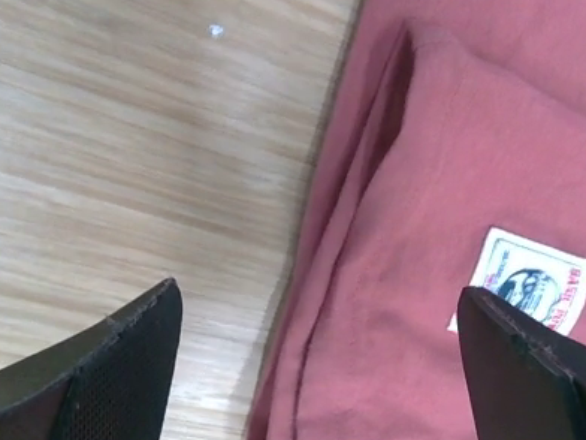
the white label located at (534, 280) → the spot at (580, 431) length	13.8 cm
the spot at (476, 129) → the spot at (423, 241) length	4.1 cm
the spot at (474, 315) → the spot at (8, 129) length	13.1 cm
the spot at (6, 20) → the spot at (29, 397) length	11.6 cm
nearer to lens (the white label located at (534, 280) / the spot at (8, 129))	the spot at (8, 129)
